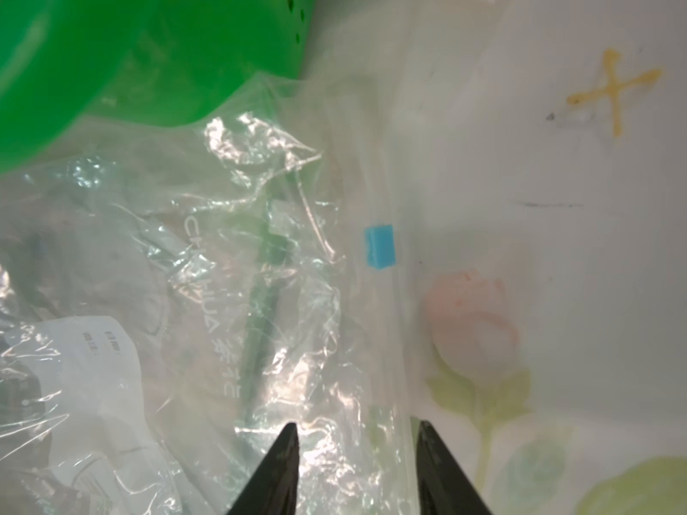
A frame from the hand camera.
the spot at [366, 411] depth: 5.0 inches
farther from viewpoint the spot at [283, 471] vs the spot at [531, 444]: the spot at [531, 444]
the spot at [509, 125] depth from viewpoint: 4.2 inches
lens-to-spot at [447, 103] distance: 4.5 inches
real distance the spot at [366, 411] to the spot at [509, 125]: 4.9 inches
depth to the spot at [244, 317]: 5.4 inches
